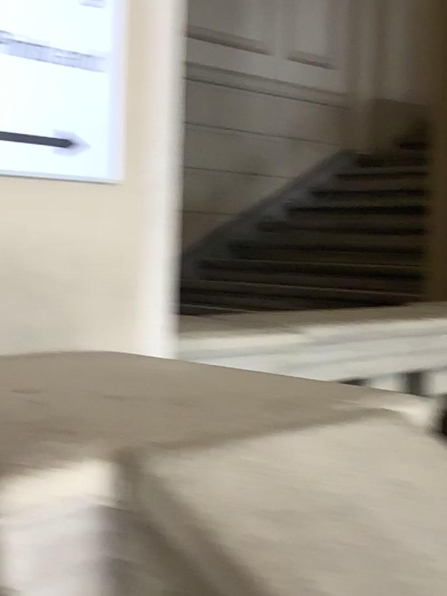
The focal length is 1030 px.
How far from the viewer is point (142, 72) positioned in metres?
1.18

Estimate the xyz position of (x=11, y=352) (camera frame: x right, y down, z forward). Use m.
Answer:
(-0.23, 0.06, 1.12)

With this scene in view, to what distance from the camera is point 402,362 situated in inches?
77.3

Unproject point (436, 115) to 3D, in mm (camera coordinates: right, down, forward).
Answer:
(632, -541, 3029)

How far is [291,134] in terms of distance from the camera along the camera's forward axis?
1.45 meters

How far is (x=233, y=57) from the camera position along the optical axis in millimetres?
1289

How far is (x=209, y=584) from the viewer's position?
0.59m

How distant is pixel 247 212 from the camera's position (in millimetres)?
1360

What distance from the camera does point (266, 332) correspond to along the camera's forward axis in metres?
1.65

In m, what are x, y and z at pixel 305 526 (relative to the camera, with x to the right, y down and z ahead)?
(0.05, 0.13, 0.60)

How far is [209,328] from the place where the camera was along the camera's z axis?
4.88ft

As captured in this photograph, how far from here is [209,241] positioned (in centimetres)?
132
